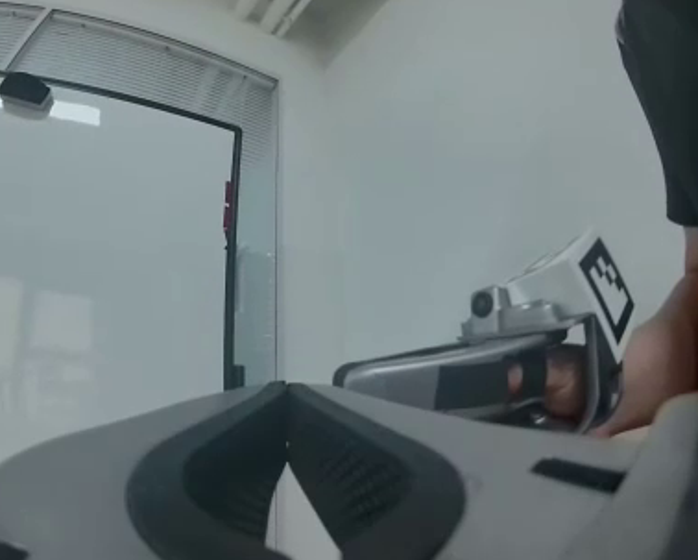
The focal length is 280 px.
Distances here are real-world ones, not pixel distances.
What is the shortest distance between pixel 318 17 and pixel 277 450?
225.4 cm

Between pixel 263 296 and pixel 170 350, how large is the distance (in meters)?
0.484

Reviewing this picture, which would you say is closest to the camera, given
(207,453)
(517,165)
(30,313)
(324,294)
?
(207,453)

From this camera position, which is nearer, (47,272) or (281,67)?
(47,272)

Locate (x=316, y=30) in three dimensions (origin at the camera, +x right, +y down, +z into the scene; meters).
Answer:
(-0.130, -1.591, 1.375)

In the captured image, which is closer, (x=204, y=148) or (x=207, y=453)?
(x=207, y=453)

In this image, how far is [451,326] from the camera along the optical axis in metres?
0.781

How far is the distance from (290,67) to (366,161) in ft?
2.379

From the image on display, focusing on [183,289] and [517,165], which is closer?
[183,289]

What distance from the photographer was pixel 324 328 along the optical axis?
3.420 feet

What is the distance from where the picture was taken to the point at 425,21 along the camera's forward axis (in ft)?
2.837

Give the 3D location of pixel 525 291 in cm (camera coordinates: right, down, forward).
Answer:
(11.8, 0.9, 18.1)

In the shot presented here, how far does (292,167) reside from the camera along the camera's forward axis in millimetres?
1073

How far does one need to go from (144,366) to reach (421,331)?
0.717 meters

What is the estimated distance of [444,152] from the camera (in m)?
0.826

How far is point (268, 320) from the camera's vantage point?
91.9 centimetres

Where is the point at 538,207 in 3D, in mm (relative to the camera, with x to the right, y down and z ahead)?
(476, -164, 641)

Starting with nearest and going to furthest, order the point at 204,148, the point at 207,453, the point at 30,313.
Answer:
the point at 207,453 < the point at 30,313 < the point at 204,148

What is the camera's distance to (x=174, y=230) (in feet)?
1.571

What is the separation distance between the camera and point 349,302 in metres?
1.056

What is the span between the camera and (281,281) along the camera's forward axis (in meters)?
0.957

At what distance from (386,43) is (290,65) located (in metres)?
0.512

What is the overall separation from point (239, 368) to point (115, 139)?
0.552m
